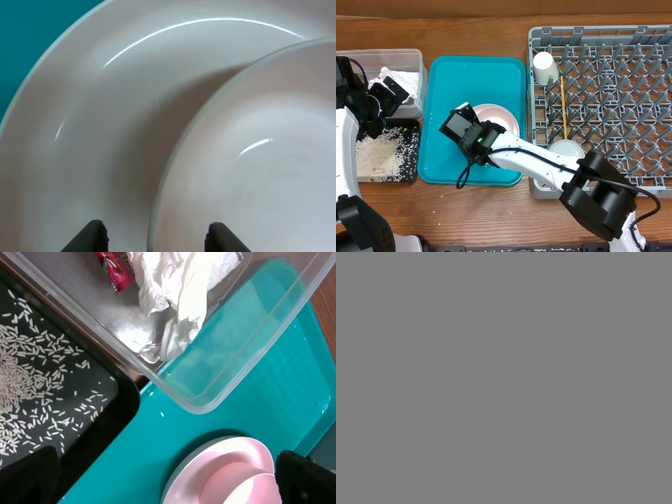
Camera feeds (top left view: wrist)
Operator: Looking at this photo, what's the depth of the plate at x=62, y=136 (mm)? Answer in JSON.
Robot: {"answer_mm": 136}
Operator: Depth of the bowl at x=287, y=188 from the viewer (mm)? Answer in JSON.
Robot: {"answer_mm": 146}
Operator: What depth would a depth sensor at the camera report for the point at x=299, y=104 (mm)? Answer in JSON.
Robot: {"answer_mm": 138}
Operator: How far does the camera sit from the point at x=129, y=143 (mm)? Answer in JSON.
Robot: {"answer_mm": 142}
